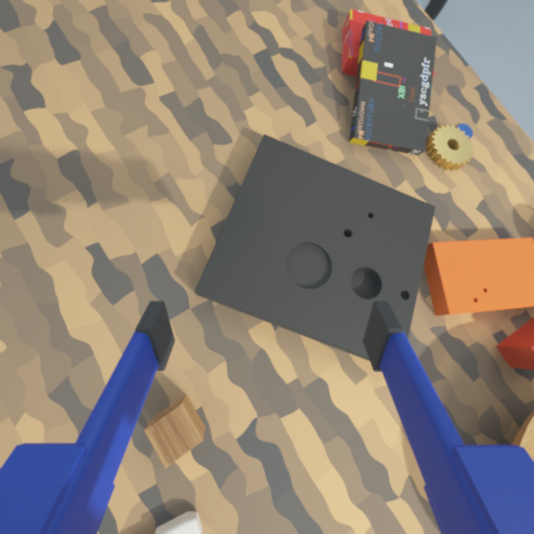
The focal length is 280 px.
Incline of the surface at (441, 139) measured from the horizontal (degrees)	0°
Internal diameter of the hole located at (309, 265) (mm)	38 mm
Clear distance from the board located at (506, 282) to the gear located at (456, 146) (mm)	80 mm
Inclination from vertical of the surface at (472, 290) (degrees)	90°
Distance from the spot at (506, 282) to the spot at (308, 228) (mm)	186 mm
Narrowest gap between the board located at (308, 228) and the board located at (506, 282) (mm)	5 mm
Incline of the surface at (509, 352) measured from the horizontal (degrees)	90°
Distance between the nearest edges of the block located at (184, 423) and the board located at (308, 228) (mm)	69 mm
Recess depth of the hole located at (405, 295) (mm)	5 mm
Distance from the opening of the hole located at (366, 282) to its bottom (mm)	11 mm
